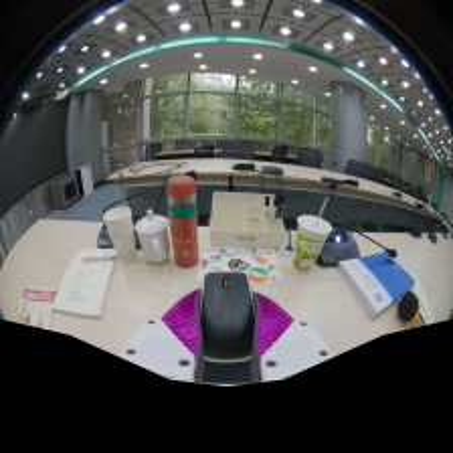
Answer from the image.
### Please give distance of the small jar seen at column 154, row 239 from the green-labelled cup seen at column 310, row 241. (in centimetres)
Approx. 36.1 centimetres.

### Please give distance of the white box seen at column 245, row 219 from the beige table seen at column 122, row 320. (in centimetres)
Approx. 43.8 centimetres.

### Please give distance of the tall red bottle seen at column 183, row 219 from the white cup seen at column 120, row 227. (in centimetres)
Approx. 17.1 centimetres.

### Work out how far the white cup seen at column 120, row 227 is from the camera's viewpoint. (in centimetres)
Approx. 38.3 centimetres.

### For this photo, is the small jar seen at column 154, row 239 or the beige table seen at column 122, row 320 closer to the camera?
The beige table.

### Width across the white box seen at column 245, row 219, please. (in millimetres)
Approx. 221 millimetres.

